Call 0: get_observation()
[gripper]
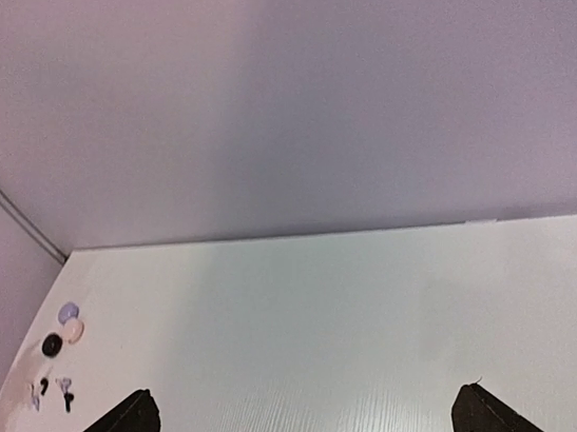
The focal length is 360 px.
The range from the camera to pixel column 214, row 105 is 39cm.
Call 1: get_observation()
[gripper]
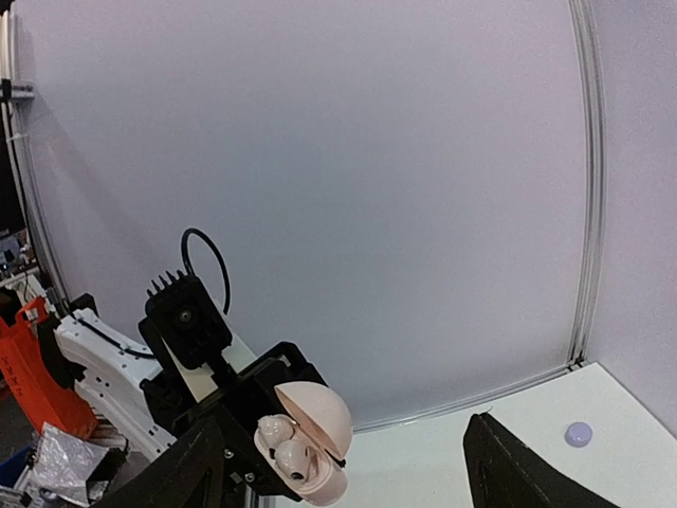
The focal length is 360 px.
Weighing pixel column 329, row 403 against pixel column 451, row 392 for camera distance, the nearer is pixel column 329, row 403.
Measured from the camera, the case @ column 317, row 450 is 12cm away.
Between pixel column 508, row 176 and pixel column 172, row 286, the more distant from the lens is pixel column 508, row 176.
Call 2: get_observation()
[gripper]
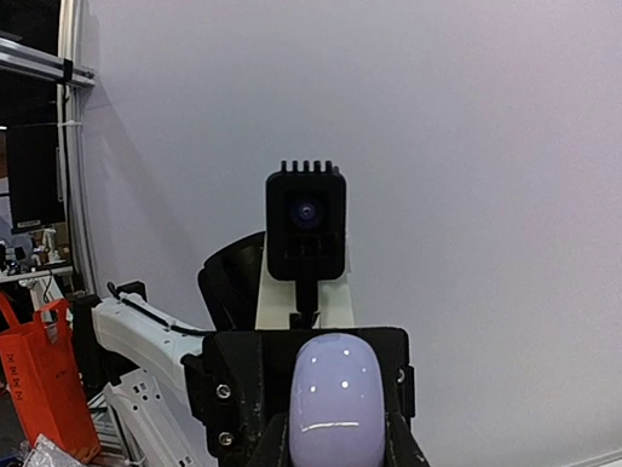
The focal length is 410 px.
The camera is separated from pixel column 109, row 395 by 44cm.
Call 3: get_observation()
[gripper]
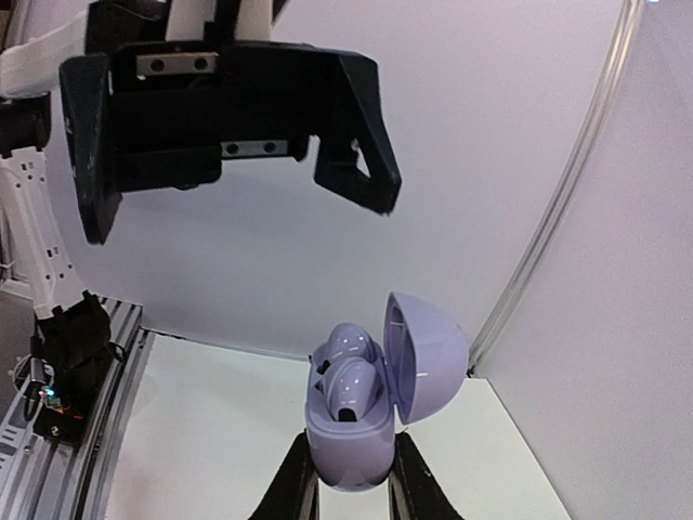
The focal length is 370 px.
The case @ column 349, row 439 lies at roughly 7cm from the camera.
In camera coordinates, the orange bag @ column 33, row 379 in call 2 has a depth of 62cm.
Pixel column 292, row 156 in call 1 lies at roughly 52cm from the camera.
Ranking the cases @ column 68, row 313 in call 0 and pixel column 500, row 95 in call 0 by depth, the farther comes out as the cases @ column 68, row 313 in call 0.
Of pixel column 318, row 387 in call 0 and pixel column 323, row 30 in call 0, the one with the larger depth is pixel column 318, row 387 in call 0.
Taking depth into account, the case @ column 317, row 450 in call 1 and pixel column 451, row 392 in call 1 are 65cm apart.
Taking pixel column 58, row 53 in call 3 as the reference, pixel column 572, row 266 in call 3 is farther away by 41cm.
